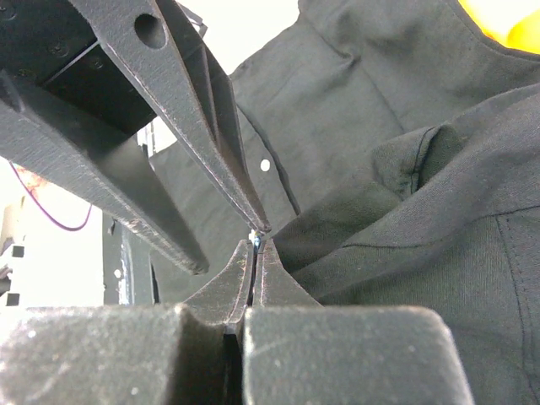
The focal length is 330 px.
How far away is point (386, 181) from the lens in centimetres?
18.3

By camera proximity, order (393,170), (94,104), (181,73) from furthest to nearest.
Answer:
(393,170), (94,104), (181,73)

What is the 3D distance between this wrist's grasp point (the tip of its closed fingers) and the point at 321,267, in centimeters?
3.0

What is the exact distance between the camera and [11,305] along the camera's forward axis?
0.739 m

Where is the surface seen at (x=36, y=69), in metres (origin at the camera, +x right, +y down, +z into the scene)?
(-0.079, -0.045, 0.110)

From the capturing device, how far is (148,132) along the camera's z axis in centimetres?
52.8

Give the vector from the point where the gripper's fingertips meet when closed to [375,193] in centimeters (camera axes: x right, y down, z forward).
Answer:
(6.3, -2.6, 3.3)

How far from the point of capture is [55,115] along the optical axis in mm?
109

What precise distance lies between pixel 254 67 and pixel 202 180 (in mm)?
147

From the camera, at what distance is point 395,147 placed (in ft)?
0.587

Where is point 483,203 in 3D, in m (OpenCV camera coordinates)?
(0.097, 0.000, 0.152)

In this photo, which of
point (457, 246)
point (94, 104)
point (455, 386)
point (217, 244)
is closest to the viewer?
point (455, 386)

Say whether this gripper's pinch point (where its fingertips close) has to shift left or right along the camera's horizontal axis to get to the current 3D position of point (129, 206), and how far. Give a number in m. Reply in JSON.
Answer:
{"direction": "left", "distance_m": 0.044}

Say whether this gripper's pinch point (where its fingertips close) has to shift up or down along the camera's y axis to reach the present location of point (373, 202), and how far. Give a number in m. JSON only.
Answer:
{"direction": "up", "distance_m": 0.021}

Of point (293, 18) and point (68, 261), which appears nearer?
point (293, 18)

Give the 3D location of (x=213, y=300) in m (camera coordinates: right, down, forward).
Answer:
(-0.015, 0.024, 0.081)

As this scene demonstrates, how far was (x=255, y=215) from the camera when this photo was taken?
124 millimetres

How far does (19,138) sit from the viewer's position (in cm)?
9.9

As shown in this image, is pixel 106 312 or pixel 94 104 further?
pixel 94 104

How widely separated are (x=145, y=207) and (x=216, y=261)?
0.779 ft

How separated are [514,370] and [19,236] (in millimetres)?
1003

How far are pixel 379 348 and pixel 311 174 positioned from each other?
28.0cm

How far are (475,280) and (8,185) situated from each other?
1.063m

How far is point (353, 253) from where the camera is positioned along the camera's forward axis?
0.488 ft

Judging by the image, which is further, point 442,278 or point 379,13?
point 379,13

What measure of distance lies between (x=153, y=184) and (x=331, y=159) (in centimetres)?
18.6

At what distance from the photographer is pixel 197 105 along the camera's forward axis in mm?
106
